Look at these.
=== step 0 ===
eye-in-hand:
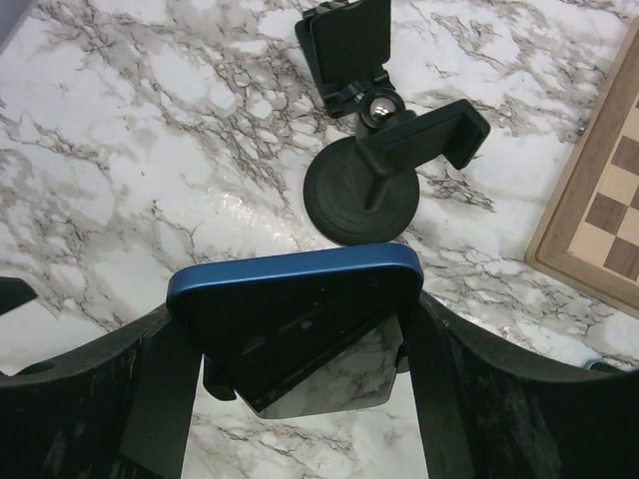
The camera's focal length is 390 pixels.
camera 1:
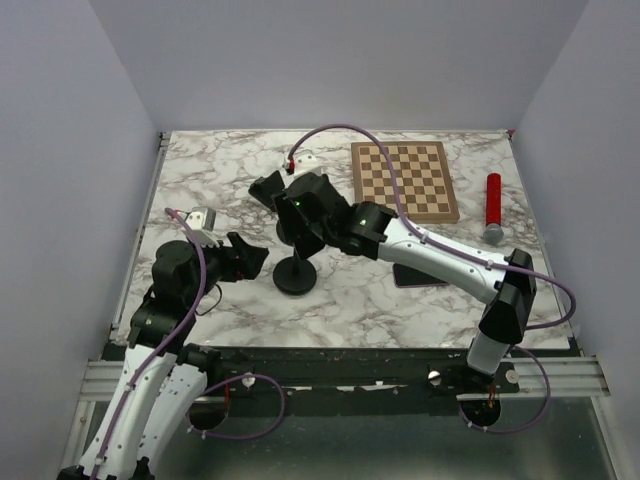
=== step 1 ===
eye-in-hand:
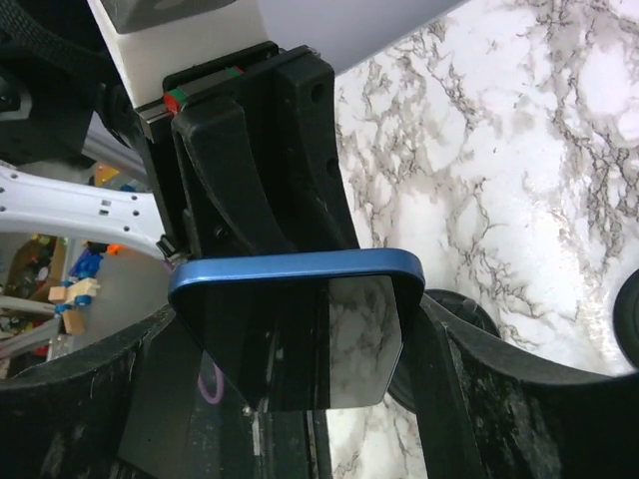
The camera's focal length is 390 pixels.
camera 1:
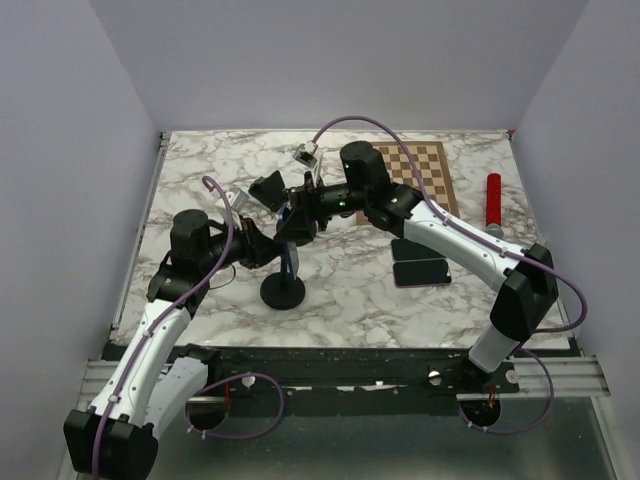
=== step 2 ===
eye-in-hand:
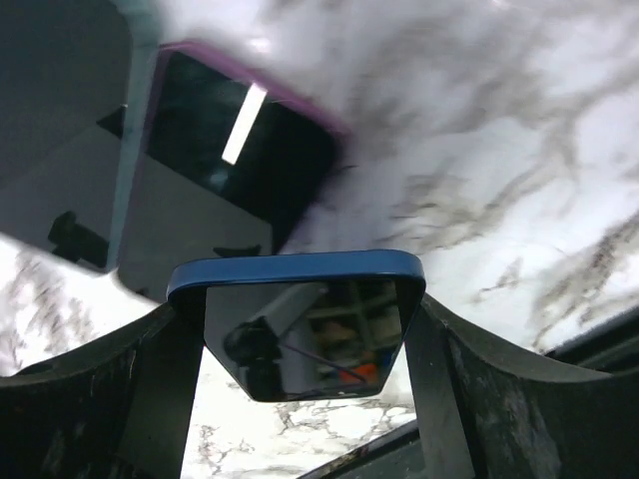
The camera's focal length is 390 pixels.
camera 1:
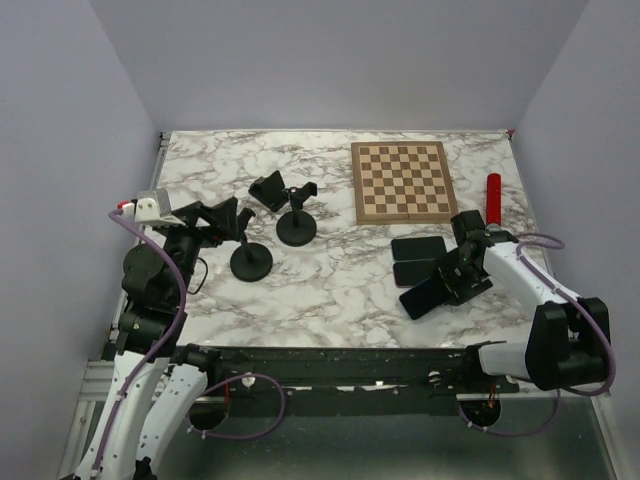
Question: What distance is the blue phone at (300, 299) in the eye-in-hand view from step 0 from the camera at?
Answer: 10.8 centimetres

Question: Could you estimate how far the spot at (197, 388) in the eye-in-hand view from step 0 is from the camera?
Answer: 37.2 centimetres

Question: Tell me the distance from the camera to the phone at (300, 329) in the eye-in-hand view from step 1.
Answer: 12.3 centimetres

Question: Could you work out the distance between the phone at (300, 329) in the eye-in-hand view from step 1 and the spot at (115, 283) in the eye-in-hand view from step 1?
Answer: 68.1 centimetres

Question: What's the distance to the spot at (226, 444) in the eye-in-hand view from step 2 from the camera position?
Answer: 36.5 centimetres

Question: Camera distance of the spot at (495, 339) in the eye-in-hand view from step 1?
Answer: 9.2 centimetres

